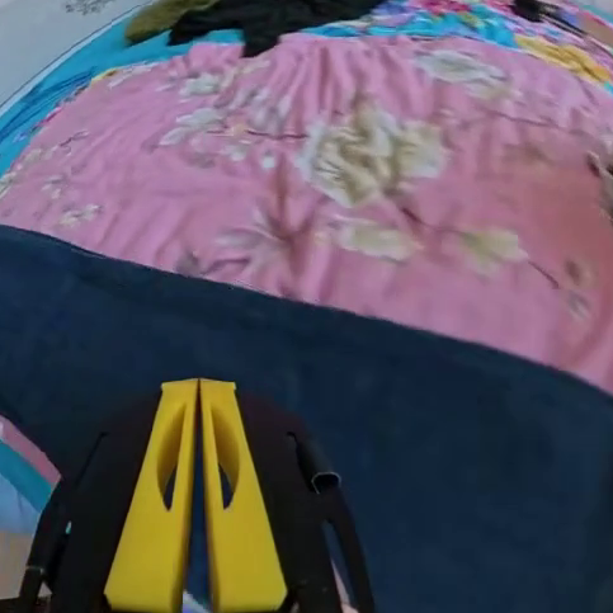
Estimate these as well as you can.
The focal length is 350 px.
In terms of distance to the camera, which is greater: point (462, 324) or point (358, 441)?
point (462, 324)
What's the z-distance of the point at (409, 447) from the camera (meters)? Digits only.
0.201
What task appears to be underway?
The gripper seems to be handling or sorting pieces of cloth.
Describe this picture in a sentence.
A gripper with yellow fingers is held above dark blue fabric and pink floral fabric, with more colorful cloth and some dark items further back.
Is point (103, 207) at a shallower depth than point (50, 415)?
No
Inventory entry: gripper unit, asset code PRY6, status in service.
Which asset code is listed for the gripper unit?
The listed asset code is PRY6.
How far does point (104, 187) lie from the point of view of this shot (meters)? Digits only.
0.438
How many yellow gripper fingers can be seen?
There are two yellow gripper fingers.
